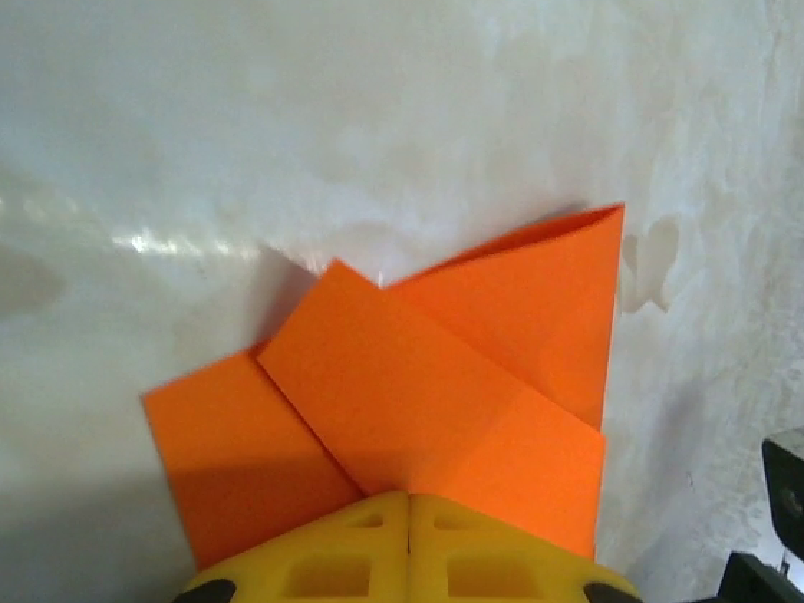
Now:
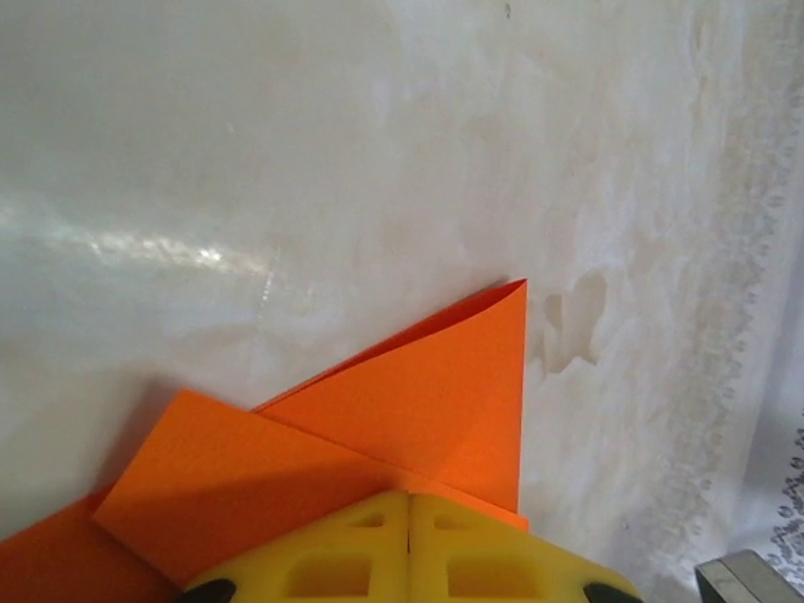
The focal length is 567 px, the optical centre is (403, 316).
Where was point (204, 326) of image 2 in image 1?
[354, 220]
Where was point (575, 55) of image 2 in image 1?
[655, 4]
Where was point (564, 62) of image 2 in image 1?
[646, 10]
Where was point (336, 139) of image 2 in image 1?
[456, 69]
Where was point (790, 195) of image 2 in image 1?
out of view
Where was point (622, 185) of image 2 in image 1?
[695, 136]
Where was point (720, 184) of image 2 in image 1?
[792, 145]
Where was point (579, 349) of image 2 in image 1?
[651, 293]
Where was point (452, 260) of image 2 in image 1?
[544, 190]
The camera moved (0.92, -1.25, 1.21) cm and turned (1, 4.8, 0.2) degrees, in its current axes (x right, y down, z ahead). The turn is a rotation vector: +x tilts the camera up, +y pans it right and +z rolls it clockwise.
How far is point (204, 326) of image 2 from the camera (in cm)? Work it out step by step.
Same point in image 1: (354, 220)
Lens distortion: small
Without the rotation = (354, 220) rotated by (-1, -4.8, -0.2) degrees = (306, 229)
Disparity in x = 306 - 204 = 102 px
Pixels from centre = 306 - 403 = -97 px
Depth = (focal length × move right - pixels from centre × move ahead) / disparity = (567 × 0.92 - (-97) × 1.21) / 102 = (521.64 - (-117.37)) / 102 = 639.01 / 102 = 6.3 cm
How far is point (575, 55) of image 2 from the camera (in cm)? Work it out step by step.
Same point in image 1: (655, 4)
Lens distortion: small
Without the rotation = (655, 4) rotated by (-1, -4.8, -0.2) degrees = (597, 26)
Disparity in y = 26 - 55 = -29 px
Pixels from centre = 26 - 316 = -290 px
Depth = (focal length × move down - pixels from centre × move ahead) / disparity = (567 × (-1.25) - (-290) × 1.21) / (-29) = (-708.75 - (-350.9)) / (-29) = -357.85 / (-29) = 12.3 cm
